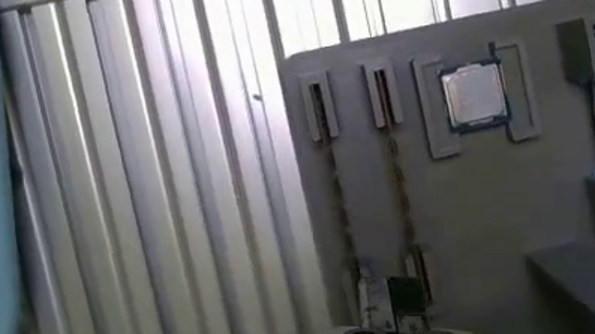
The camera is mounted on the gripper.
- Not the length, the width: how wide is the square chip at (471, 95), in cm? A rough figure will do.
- 3 centimetres.
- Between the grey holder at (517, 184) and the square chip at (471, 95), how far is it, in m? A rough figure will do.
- 0.06 metres.
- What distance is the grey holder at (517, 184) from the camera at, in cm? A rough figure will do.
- 35 centimetres.
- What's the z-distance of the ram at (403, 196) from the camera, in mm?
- 344 millimetres.
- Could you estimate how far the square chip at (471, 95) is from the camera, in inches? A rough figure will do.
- 13 inches.
